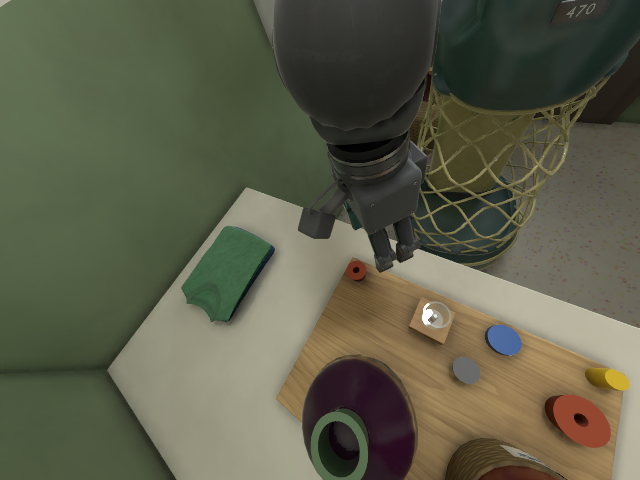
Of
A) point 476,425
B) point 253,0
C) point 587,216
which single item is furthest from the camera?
point 587,216

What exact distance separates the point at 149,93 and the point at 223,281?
18.31 inches

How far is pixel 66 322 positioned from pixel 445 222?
4.492 ft

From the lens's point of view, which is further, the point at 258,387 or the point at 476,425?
the point at 258,387

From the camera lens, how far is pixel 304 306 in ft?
1.761

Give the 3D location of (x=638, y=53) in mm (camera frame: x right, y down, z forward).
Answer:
(1473, -863, 1040)

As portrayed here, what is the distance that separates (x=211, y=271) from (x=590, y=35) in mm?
887

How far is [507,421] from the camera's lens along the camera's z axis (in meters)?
0.347

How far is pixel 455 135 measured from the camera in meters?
0.861

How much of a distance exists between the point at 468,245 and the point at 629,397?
668mm

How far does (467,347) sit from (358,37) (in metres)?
0.483

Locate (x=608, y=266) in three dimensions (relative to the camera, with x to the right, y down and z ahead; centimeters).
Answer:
(131.2, 12.0, 102.2)

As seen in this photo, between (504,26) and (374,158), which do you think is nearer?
(374,158)

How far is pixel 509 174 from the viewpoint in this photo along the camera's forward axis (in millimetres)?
1347

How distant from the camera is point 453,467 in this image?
0.314 m

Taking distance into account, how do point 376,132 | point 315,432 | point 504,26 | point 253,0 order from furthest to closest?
point 253,0 > point 504,26 > point 315,432 > point 376,132

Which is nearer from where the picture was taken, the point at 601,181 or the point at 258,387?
the point at 258,387

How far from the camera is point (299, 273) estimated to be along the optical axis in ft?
1.902

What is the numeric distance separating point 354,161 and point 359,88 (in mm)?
66

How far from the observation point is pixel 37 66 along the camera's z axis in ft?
1.232

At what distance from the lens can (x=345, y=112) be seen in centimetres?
11.8

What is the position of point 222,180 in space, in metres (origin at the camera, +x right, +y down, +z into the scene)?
(-0.317, -0.193, 0.730)

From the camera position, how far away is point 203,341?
572 millimetres
